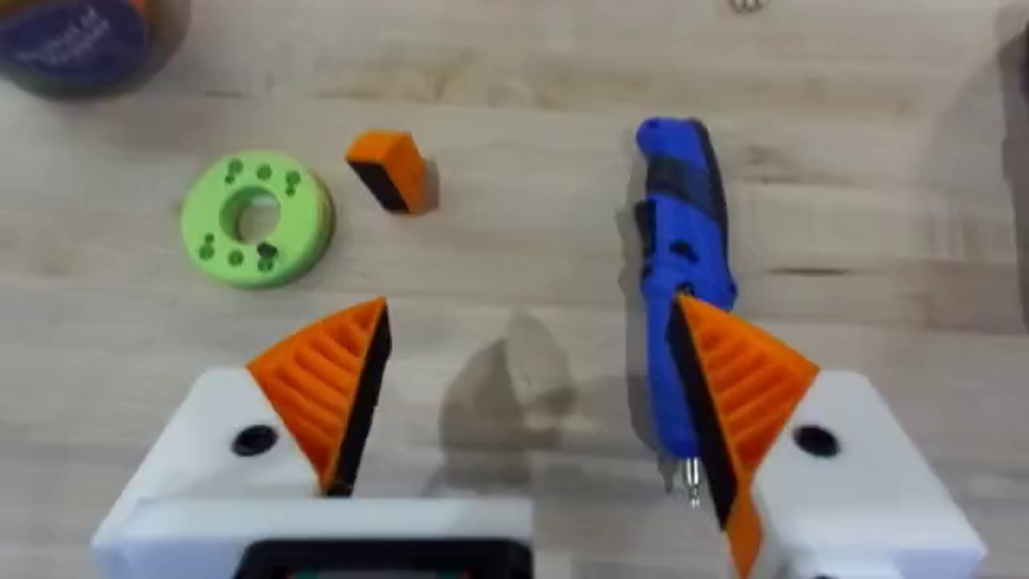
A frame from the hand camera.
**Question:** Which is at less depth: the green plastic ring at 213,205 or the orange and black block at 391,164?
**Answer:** the orange and black block

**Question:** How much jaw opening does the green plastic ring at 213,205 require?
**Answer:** 85 millimeters

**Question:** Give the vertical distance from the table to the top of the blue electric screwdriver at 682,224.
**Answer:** 42 millimeters

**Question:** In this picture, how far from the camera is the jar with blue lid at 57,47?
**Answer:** 353 millimeters

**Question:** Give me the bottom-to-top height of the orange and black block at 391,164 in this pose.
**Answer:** 87 millimeters

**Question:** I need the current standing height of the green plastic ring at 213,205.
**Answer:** 22 millimeters

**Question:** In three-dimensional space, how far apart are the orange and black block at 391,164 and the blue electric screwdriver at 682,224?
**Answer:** 165 millimeters

